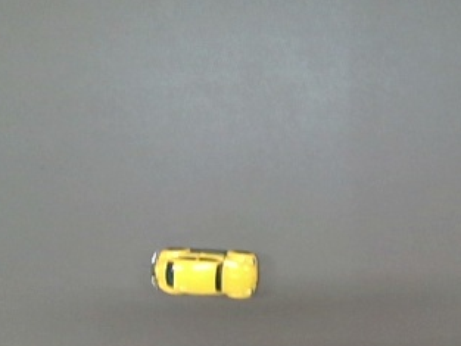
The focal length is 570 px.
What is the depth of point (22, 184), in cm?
59.0
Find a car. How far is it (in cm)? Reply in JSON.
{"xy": [183, 271], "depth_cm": 57.0}
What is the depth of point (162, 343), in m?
0.617
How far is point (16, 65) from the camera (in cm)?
57.0
